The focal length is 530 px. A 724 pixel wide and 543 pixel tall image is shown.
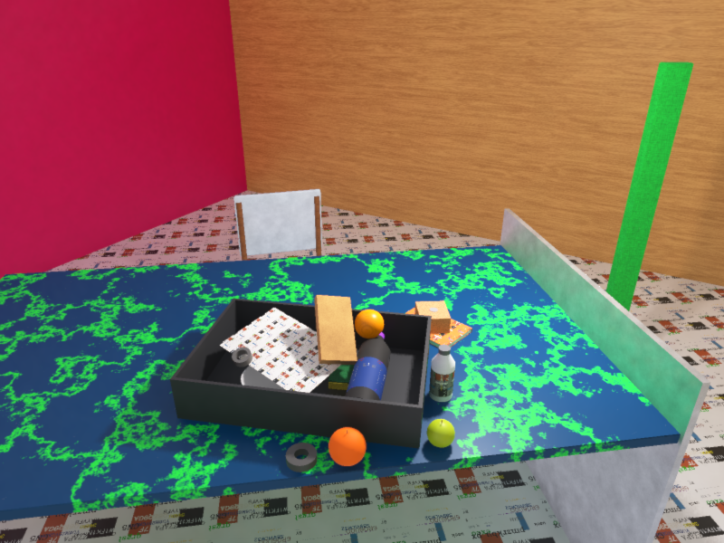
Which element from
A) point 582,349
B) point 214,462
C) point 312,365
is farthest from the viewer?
point 582,349

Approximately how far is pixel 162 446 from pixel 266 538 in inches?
32.56

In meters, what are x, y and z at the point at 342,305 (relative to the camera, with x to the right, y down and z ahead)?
(-0.054, 0.094, 1.474)

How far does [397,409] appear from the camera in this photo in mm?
1199

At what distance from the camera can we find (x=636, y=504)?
147.0 cm

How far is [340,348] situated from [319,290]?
55.7 centimetres

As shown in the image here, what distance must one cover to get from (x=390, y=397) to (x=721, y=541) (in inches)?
55.34

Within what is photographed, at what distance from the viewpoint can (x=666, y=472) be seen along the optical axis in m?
1.341

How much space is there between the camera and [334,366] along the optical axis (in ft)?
4.606

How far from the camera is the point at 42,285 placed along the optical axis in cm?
195.4

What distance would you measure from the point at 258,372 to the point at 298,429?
229mm

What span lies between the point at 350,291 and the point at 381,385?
0.625m

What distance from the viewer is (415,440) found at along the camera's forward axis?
4.034ft

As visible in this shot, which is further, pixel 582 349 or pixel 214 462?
pixel 582 349

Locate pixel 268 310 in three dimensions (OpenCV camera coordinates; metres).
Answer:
(-0.283, 0.119, 1.615)

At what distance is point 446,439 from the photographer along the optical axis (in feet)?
3.975

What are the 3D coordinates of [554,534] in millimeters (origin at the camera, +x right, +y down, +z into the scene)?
(678, 927, 1884)

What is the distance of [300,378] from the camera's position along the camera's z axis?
1360mm

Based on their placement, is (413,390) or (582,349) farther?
(582,349)

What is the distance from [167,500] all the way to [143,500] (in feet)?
0.161

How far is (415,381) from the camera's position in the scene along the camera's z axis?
57.31 inches

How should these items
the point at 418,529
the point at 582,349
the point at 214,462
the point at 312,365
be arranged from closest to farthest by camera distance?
the point at 214,462 → the point at 312,365 → the point at 582,349 → the point at 418,529
